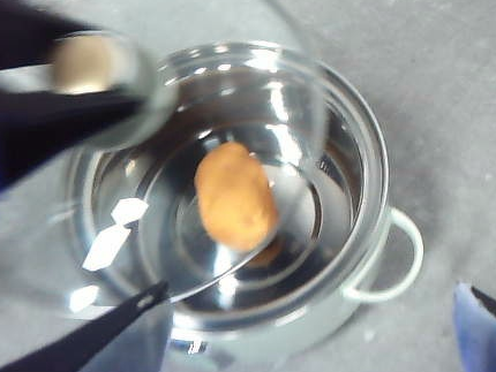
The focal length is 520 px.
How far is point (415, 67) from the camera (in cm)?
57.1
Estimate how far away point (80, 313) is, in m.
0.481
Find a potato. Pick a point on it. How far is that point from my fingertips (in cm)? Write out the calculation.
Where the fingertips would meet: pixel (313, 294), depth ≈ 13.4 cm
Potato: pixel (234, 197), depth ≈ 40.5 cm
Forward = object depth - fingertip depth = 40.5 - 13.4 = 27.1 cm
Right of the fingertips ≈ -6.2 cm
Down from the fingertips ≈ -2.3 cm
Total distance = sqrt(forward^2 + right^2 + down^2) = sqrt(27.1^2 + (-6.2)^2 + (-2.3)^2) = 27.9 cm
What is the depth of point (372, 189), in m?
0.369
